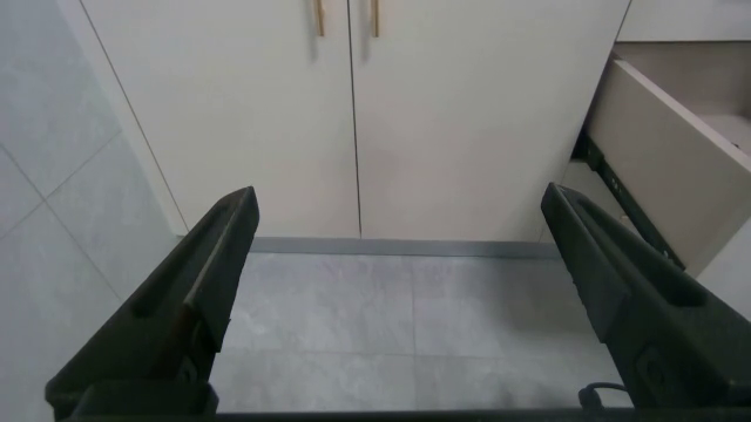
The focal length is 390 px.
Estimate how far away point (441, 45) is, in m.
0.552
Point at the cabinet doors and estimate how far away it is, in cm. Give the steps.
Pixel: (471, 106)
Edge pixels: (356, 120), (582, 120)
Span in the image = 582 - 356 = 226 px
Physical span ≈ 36.8 cm
Distance from the camera = focal length · physical span / span in the image = 390 · 36.8 / 226 = 63.5 cm
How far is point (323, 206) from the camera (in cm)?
77.5
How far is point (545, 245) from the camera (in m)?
0.885
